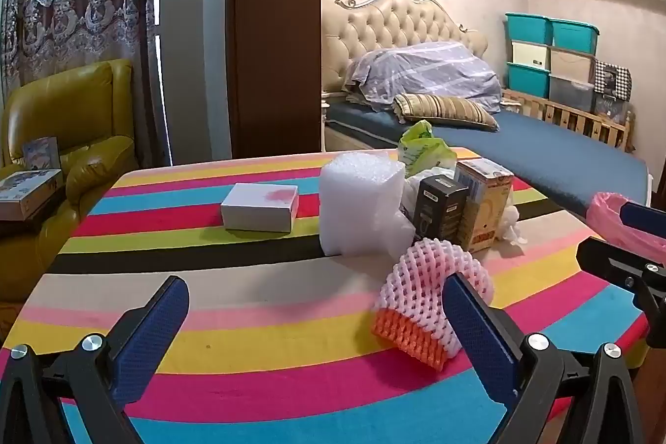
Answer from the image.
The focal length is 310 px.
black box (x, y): (439,207)
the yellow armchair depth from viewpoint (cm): 112
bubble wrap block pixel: (358,198)
